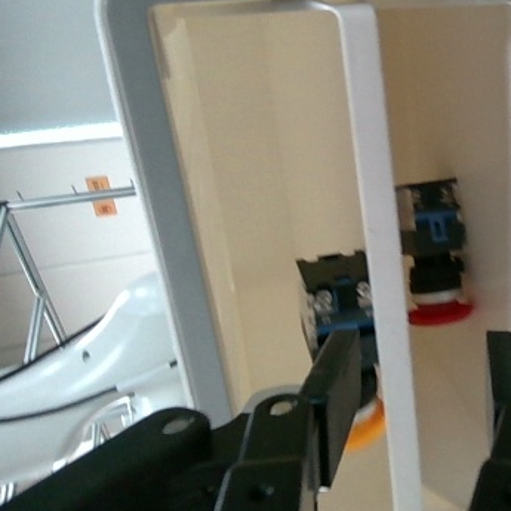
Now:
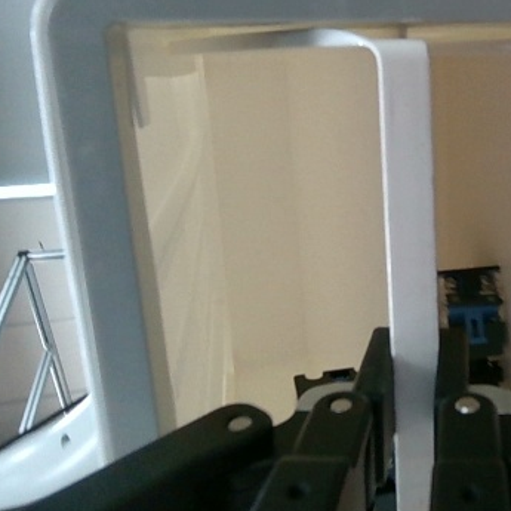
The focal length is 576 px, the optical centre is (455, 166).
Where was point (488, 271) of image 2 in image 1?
[447, 183]
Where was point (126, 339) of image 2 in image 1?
[178, 231]
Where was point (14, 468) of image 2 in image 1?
[47, 381]
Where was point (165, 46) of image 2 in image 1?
[175, 13]
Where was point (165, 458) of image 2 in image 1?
on the gripper
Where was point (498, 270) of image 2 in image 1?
[455, 182]
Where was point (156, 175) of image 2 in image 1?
[182, 114]
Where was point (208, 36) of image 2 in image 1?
[209, 4]
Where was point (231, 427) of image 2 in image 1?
on the gripper
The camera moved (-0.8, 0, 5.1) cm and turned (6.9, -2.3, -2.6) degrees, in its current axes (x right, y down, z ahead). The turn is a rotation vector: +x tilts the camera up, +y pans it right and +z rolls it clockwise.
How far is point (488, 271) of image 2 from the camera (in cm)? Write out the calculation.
Same point in image 1: (447, 183)
Lens distortion: small
Without the rotation = (447, 183) rotated by (-6.9, 2.3, 2.6) degrees = (468, 253)
Shift in x = 468 − 488 = -20 px
Pixels from centre = 468 − 455 = 13 px
Depth = (focal length × move right − pixels from centre × move ahead) / shift = (576 × (-0.8) − 13 × 5.1) / (-20) = (-460.8 − 66.3) / (-20) = -527.1 / (-20) = 26.4 cm
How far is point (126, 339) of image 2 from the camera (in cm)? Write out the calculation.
Same point in image 1: (178, 231)
Lens distortion: small
Without the rotation = (178, 231) rotated by (-6.9, 2.3, 2.6) degrees = (197, 288)
Shift in x = 197 − 126 = 71 px
Pixels from centre = 197 − 455 = -258 px
Depth = (focal length × move right − pixels from centre × move ahead) / shift = (576 × (-0.8) − (-258) × 5.1) / 71 = (-460.8 − (-1315.8)) / 71 = 855 / 71 = 12.0 cm
